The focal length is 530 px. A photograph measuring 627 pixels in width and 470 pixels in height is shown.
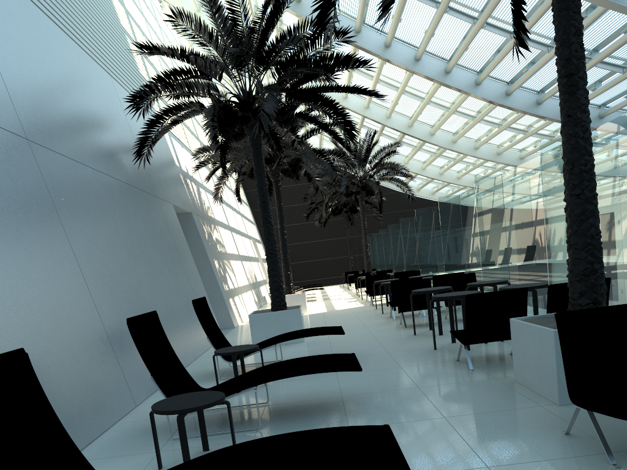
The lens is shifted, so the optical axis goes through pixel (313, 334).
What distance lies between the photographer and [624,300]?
20.8ft

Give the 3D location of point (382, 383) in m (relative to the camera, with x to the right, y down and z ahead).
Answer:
(0.79, 0.56, 6.06)

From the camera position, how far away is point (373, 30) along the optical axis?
15.6 m

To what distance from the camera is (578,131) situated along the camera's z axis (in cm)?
468

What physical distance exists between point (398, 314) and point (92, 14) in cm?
919

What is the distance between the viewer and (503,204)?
9.82 m

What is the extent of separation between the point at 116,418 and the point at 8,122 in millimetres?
3381

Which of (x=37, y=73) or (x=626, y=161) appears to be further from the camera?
(x=37, y=73)

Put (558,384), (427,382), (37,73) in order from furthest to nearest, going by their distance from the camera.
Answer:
(37,73) → (427,382) → (558,384)

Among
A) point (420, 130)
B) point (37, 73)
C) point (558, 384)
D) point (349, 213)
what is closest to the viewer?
point (558, 384)

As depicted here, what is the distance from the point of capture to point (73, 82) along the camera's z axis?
828cm

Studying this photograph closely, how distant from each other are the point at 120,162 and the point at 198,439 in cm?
642

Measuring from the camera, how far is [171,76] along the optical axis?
390 inches

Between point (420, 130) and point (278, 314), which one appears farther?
point (420, 130)

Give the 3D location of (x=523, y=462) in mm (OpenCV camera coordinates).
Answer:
(1350, 826, 3425)

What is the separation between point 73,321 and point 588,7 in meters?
12.1

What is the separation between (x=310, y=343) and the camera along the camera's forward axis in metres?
9.96

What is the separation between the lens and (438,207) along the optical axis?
14.7 meters

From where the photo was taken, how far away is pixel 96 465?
14.5 feet

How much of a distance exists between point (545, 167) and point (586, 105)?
2.41 meters

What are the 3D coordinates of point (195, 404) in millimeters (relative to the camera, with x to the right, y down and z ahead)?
(-867, 515, 3928)

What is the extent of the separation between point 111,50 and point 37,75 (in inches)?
213

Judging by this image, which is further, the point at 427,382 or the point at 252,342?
the point at 252,342
